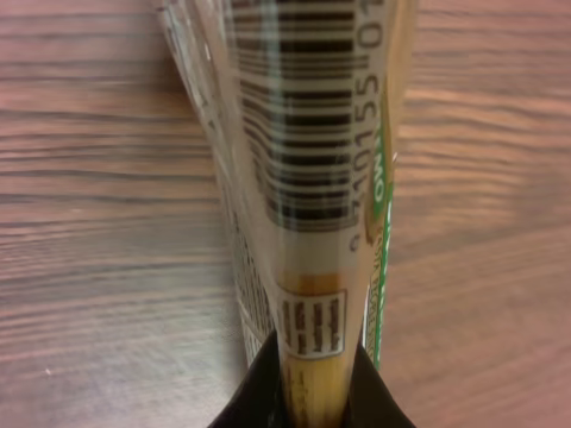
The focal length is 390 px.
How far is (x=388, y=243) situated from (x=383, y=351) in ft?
0.207

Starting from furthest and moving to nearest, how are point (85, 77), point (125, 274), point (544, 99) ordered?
point (544, 99) → point (125, 274) → point (85, 77)

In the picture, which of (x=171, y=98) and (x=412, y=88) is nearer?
(x=171, y=98)

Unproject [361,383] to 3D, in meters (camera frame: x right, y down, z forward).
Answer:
(0.013, 0.029, 0.066)

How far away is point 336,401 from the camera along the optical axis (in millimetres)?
66

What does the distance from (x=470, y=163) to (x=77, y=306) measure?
0.192 m

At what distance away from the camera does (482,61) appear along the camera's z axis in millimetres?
178

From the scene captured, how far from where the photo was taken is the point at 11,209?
0.147 metres

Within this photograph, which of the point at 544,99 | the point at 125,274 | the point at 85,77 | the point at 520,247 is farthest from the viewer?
the point at 520,247

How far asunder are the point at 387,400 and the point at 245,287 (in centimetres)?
11.6

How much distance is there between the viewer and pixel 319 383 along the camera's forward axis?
6.5 centimetres

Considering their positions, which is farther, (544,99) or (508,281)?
(508,281)

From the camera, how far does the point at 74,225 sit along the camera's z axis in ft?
0.505

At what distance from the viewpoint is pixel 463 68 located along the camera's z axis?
0.177 meters

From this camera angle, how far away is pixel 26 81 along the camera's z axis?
13.8 cm

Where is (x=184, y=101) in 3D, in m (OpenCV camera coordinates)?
(-0.039, -0.043, 0.152)

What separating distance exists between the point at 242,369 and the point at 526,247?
17.3 cm

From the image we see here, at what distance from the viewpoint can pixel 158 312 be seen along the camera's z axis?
0.171 meters

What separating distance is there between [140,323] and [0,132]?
0.089 metres

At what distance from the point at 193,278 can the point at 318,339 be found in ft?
0.389

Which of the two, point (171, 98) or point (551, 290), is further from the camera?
point (551, 290)

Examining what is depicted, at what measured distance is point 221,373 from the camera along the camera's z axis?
0.186m

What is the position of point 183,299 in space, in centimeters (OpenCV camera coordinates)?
(-4.4, 3.7, 17.2)
